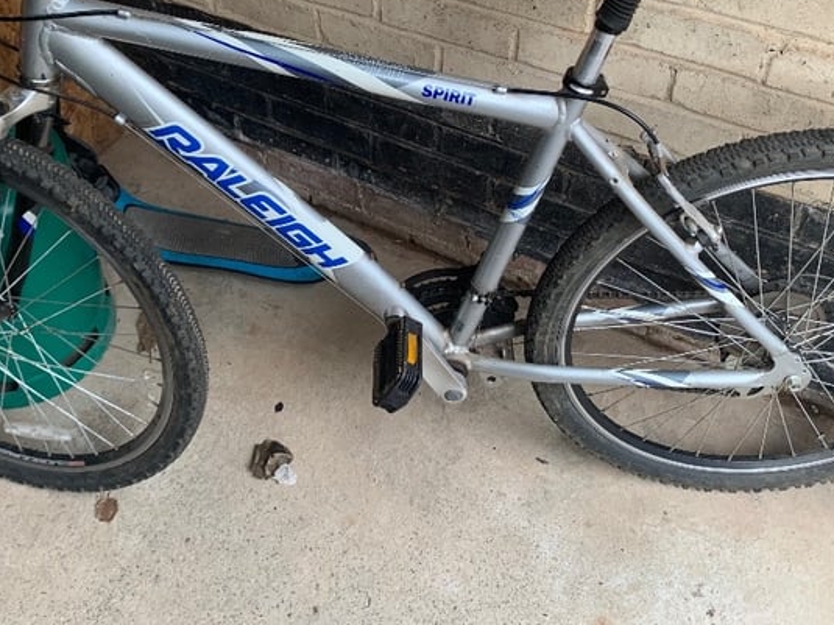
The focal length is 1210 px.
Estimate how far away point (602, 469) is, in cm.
158.9
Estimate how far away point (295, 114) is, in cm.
184.0
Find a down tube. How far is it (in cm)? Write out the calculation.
Pixel: (250, 190)
Endpoints: (53, 31), (465, 381)
Span in the image = sqrt((465 - 53)**2 + (381 - 31)**2) = 541 px
Physical span ~ 59.8 cm
Depth = focal length * physical span / span in the image = 1210 * 59.8 / 541 = 133.7 cm
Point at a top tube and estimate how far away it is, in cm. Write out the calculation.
Pixel: (307, 63)
Endpoints: (31, 7), (569, 119)
Span in the image = sqrt((569 - 31)**2 + (119 - 7)**2) = 550 px
Physical span ~ 56.9 cm
Depth = focal length * physical span / span in the image = 1210 * 56.9 / 550 = 125.2 cm
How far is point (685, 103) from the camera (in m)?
1.482
